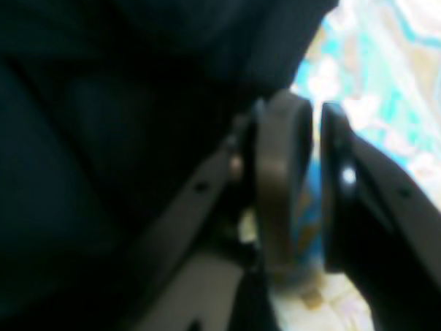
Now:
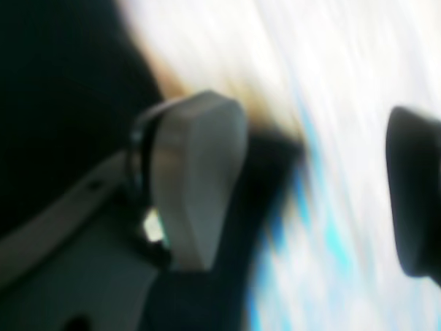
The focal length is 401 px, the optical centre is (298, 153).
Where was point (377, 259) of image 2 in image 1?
out of view
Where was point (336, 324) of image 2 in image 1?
hidden
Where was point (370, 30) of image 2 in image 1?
out of view
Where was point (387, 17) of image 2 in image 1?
out of view
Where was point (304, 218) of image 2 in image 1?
[333, 37]
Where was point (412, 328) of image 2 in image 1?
out of view
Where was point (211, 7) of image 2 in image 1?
out of view
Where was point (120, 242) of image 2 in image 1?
on the gripper
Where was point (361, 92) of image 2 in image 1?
out of view
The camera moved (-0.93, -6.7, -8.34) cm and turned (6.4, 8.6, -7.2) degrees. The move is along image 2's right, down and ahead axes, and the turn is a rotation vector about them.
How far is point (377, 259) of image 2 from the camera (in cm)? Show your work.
Same point in image 1: out of view, so can't triangulate
Depth ≈ 25.3 cm
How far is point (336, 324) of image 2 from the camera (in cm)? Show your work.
Same point in image 1: hidden, so can't triangulate
Depth ≈ 24.8 cm
